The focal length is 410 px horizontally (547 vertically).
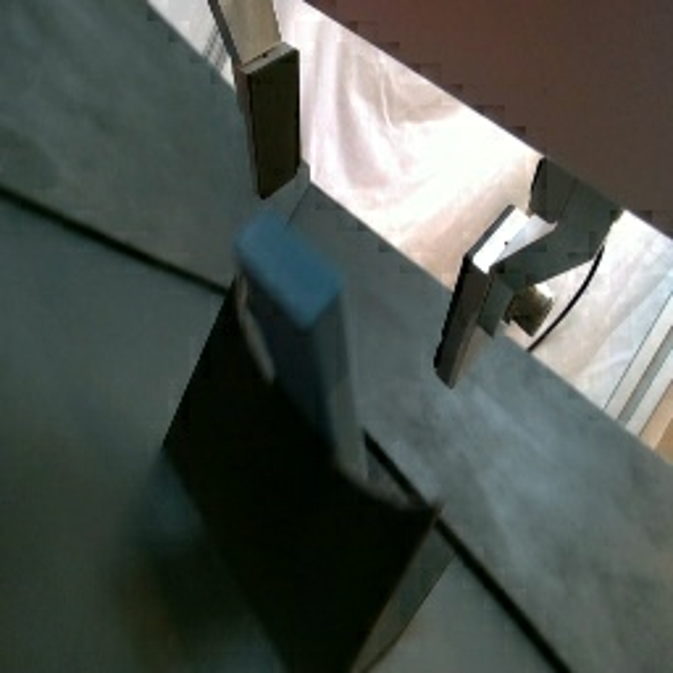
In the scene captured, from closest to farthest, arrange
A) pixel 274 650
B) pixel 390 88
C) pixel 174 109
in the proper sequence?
pixel 274 650, pixel 174 109, pixel 390 88

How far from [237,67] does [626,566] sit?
39.1cm

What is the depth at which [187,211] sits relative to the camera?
0.433 meters

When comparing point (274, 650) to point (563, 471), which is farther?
point (563, 471)

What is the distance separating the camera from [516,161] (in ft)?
1.955

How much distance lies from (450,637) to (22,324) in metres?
0.267

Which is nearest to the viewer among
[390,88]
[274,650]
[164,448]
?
[274,650]

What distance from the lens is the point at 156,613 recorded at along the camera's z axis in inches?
5.41

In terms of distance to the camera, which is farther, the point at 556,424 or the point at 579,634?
the point at 556,424

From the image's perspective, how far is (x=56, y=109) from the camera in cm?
32.7

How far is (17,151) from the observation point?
30.1 centimetres

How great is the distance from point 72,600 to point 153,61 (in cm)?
40.9

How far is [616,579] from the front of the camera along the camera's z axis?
0.323 metres

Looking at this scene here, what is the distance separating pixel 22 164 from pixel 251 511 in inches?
11.02

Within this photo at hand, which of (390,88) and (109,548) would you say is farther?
(390,88)

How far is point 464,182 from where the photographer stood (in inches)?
24.91

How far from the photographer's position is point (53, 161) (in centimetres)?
32.2

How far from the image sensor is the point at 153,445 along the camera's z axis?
202 millimetres

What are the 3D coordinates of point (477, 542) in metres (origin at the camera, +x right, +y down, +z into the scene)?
(0.123, 0.126, 0.338)

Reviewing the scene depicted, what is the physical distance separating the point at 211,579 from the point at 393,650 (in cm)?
9.5

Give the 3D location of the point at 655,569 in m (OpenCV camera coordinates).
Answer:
(0.263, 0.139, 0.328)

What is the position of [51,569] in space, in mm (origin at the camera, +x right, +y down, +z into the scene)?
(-86, 53, 126)

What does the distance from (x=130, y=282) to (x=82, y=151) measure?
96 millimetres
